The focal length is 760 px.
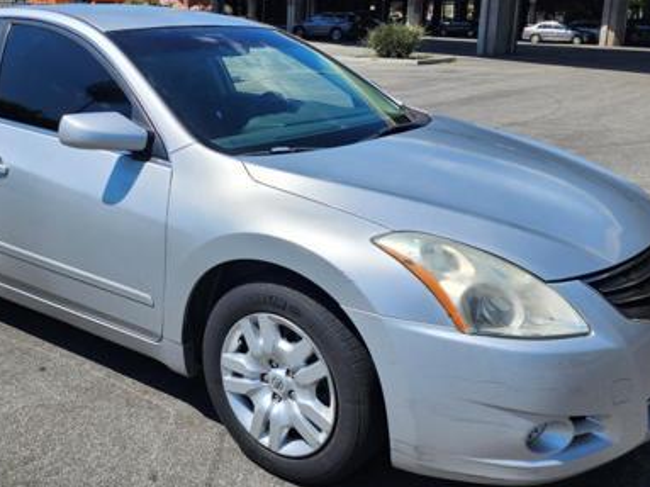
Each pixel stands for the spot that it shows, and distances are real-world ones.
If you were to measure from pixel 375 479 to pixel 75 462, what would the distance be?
111cm

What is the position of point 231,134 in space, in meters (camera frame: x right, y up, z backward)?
(-0.38, 0.44, -3.05)

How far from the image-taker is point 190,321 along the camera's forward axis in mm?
2911

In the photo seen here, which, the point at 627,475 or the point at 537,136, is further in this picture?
the point at 537,136

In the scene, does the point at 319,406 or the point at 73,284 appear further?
the point at 73,284

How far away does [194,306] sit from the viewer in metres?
2.88

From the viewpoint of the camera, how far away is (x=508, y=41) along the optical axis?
32518 mm

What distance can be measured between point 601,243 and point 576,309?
35 centimetres

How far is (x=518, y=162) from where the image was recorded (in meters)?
3.22

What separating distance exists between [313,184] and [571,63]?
1034 inches

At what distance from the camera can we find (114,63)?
316 centimetres

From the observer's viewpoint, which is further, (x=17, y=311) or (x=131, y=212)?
(x=17, y=311)

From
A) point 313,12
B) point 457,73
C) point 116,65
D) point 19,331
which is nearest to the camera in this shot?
point 116,65

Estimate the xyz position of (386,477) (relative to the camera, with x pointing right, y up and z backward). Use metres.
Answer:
(0.22, -0.84, -2.83)

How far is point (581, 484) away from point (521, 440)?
64 centimetres

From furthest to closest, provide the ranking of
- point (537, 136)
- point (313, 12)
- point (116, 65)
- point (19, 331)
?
point (313, 12), point (537, 136), point (19, 331), point (116, 65)

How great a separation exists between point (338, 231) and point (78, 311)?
1382mm

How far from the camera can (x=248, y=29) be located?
3970mm

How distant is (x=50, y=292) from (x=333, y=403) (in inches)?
58.1

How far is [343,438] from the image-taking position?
2.55 metres

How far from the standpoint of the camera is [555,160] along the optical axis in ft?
11.3

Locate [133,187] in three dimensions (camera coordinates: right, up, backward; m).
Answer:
(-0.75, 0.22, -2.94)

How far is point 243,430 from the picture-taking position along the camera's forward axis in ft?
9.27
